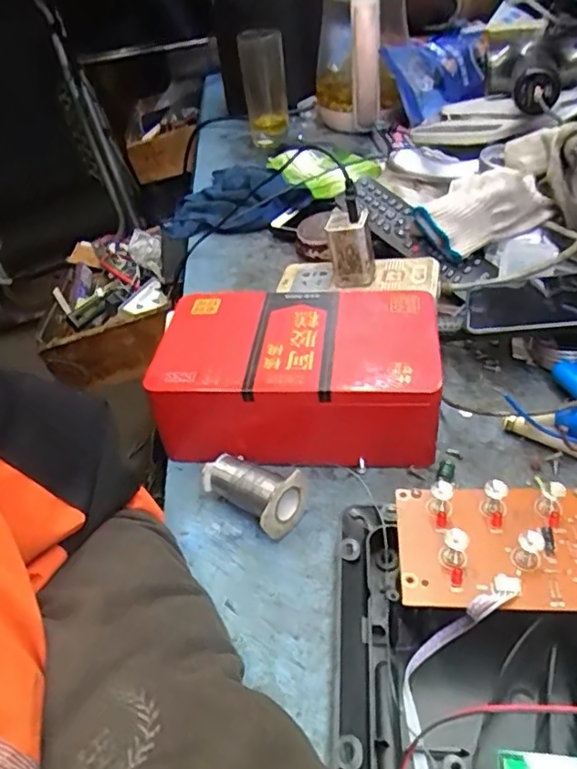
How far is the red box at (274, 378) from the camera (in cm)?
44.9
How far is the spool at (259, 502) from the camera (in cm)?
39.9
